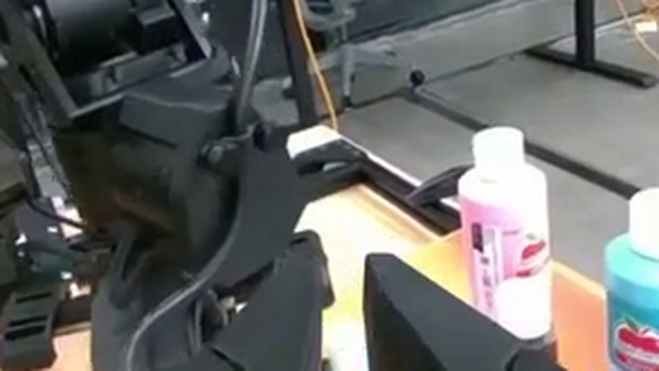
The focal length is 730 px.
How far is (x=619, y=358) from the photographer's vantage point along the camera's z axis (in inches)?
14.30

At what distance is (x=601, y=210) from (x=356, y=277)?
1.77 m

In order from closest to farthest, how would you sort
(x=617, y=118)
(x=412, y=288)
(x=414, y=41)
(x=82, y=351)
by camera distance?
1. (x=412, y=288)
2. (x=82, y=351)
3. (x=617, y=118)
4. (x=414, y=41)

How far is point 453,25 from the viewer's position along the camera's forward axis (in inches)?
161.93

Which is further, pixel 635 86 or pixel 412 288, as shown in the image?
pixel 635 86

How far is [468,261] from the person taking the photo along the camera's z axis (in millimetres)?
449

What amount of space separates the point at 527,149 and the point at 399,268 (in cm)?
262.3

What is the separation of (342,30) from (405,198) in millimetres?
2839

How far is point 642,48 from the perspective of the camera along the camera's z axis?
10.768 ft

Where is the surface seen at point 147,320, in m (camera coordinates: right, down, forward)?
(-0.080, 0.059, 0.319)

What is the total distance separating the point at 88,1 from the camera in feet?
0.98

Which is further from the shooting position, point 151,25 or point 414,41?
point 414,41

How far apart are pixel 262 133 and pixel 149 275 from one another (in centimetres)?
9.2

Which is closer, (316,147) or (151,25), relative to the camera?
(151,25)

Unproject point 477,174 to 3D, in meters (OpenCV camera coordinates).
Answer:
(0.085, -0.007, 0.431)

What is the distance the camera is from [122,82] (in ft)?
0.99

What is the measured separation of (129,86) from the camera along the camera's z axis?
0.993 feet

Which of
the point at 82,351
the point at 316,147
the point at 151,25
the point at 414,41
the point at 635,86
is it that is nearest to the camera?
the point at 151,25

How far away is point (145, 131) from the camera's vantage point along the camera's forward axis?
0.29 meters

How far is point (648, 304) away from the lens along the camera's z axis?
0.34 meters

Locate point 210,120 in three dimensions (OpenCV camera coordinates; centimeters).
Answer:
(-4.5, -2.5, 27.2)

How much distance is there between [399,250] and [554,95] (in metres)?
2.56

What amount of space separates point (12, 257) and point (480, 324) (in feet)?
2.09
